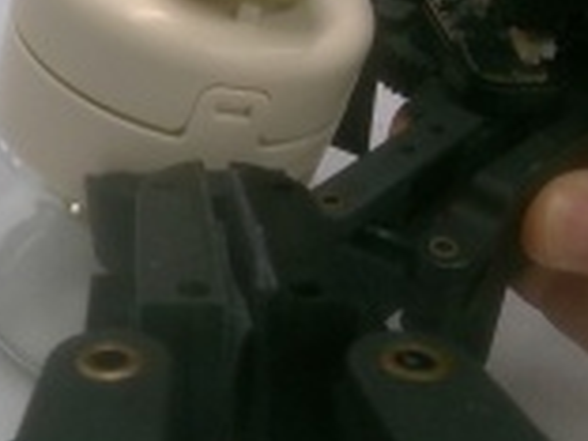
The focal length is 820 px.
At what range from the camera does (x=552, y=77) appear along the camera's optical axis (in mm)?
182

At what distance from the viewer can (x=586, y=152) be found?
0.560 ft

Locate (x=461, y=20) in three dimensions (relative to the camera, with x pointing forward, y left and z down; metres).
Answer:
(0.198, -0.038, -0.046)

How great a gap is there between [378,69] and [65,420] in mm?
169

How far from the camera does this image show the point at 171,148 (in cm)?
15.8

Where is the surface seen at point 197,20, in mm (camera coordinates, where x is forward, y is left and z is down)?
(150, 18, -37)

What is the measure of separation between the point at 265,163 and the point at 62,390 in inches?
4.09

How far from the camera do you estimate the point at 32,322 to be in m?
0.198

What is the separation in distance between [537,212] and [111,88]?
0.272 feet

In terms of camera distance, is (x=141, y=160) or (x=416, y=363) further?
(x=141, y=160)

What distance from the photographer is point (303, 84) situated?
0.160 metres

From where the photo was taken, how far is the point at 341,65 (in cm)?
16.6

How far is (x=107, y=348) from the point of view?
0.236 ft

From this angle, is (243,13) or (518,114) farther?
(518,114)

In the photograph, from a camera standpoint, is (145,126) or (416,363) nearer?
(416,363)

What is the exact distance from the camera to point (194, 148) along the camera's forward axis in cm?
15.8

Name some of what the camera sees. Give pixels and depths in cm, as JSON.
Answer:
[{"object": "cream lid", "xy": [167, 39], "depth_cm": 14.7}]
